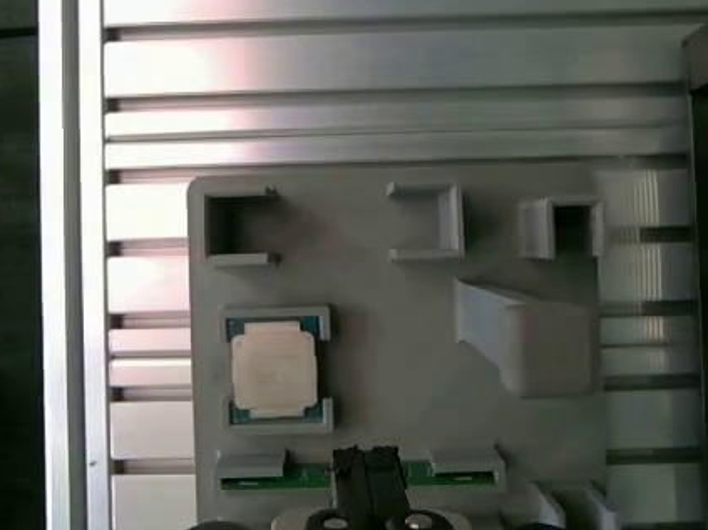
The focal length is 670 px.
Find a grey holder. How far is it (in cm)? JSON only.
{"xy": [543, 350], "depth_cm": 21.4}
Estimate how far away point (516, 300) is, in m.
0.237
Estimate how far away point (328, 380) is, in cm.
35.4
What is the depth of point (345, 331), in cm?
35.5
